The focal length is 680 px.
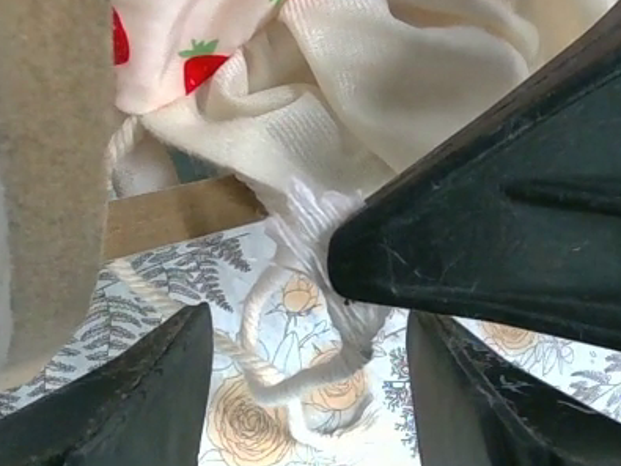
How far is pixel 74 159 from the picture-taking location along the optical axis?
0.075m

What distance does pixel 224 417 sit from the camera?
0.264 metres

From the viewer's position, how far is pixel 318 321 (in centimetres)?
29.3

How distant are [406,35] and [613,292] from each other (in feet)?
0.249

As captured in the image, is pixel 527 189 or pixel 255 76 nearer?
pixel 527 189

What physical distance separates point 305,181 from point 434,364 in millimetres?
60

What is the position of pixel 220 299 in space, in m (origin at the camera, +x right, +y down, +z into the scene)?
(-0.037, 0.027, 0.277)

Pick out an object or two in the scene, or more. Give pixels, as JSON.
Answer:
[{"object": "white cord", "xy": [318, 375]}]

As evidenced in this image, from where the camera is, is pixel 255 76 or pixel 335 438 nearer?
pixel 255 76

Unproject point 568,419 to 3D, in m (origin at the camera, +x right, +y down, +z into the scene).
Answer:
(0.032, 0.023, 0.083)

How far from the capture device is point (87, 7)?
0.064 metres

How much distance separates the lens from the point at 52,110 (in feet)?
0.227

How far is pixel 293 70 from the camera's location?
0.159m

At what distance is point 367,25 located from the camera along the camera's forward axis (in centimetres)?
15.2

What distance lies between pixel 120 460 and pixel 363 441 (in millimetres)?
223

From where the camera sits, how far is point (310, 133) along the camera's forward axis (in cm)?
15.6

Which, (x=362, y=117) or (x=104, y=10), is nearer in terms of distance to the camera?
(x=104, y=10)

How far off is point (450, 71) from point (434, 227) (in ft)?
0.210
